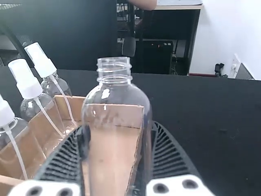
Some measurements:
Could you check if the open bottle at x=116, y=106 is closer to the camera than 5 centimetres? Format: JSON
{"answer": false}
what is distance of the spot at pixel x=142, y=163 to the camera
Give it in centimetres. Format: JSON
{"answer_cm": 11.5}
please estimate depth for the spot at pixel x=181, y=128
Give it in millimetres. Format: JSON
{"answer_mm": 296}
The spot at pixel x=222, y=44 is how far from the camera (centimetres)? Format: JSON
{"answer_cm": 140.7}
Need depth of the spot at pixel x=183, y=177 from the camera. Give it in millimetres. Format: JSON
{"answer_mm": 80}
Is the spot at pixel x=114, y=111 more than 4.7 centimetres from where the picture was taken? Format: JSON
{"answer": true}
